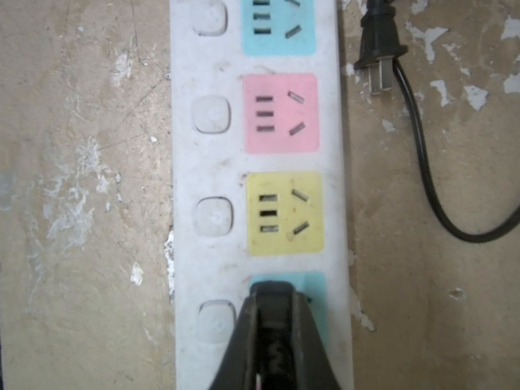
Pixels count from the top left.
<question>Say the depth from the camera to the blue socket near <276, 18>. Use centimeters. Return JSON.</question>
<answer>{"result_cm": 11.7}</answer>
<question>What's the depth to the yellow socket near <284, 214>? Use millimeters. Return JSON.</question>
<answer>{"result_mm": 109}</answer>
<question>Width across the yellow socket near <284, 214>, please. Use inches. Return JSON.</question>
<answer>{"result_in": 1.3}</answer>
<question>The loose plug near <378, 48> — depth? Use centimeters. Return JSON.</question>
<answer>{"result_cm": 12.1}</answer>
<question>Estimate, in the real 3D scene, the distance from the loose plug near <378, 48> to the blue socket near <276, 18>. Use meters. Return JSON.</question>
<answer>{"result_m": 0.052}</answer>
